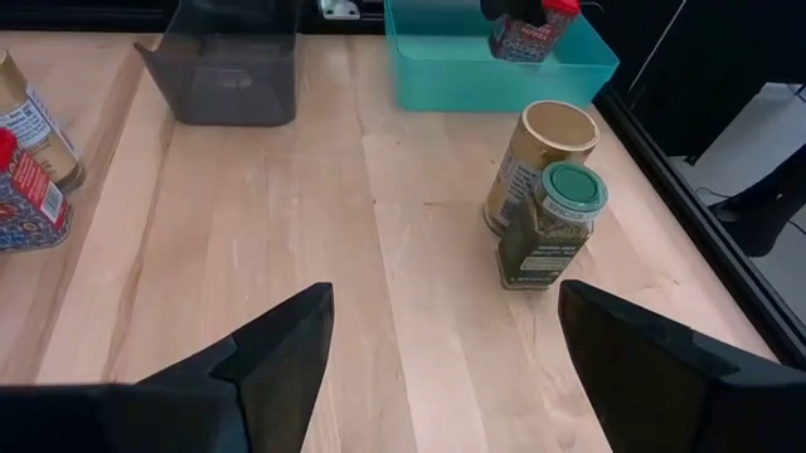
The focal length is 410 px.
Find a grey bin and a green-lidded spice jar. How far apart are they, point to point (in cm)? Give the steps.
Grey bin: pixel (219, 64), depth ≈ 36.2 cm
Green-lidded spice jar: pixel (549, 230), depth ≈ 27.3 cm
Offset in the image plane ≈ 30.1 cm
Depth offset = 36.2 − 27.3 = 8.9 cm
Total distance = √(offset in the image plane² + depth offset²) = √(30.1² + 8.9²) = 31.4 cm
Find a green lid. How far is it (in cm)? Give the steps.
Position in the image: (574, 186)
Edge pixels: (541, 176), (602, 206)
Span in the image = √((602 − 541)² + (206 − 176)²) = 68 px
Physical span ≈ 4.2 cm
Distance = focal length × physical span ÷ span in the image = 410 × 4.2 ÷ 68 = 25.3 cm
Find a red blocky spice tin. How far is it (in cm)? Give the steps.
Position in the image: (522, 42)
Edge pixels: (493, 31), (564, 31)
Span in the image = 564 − 493 = 71 px
Physical span ≈ 7.5 cm
Distance = focal length × physical span ÷ span in the image = 410 × 7.5 ÷ 71 = 43.3 cm
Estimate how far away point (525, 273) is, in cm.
31.5
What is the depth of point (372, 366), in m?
0.29
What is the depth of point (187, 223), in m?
0.34
